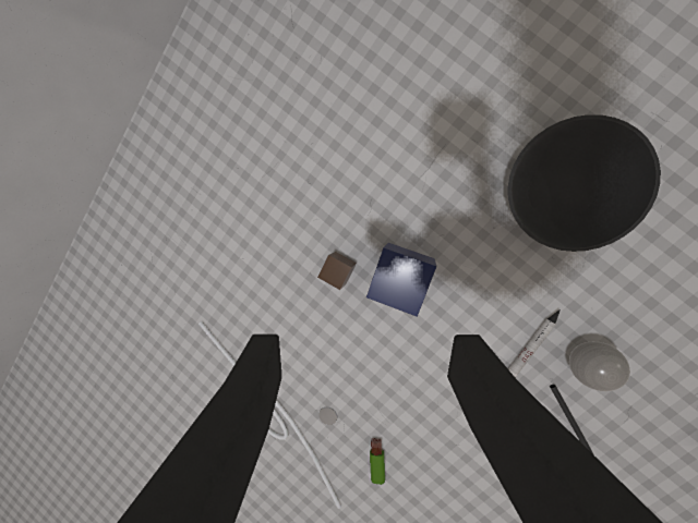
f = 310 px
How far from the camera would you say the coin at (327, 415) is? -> The camera is 37.2 centimetres from the coin at (327, 415).
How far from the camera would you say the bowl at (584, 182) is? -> The camera is 27.5 centimetres from the bowl at (584, 182).
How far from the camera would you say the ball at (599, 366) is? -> The camera is 26.2 centimetres from the ball at (599, 366).
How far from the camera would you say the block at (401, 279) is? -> The camera is 27.8 centimetres from the block at (401, 279).
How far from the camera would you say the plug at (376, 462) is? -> The camera is 35.4 centimetres from the plug at (376, 462).
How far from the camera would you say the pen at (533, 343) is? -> The camera is 30.0 centimetres from the pen at (533, 343).
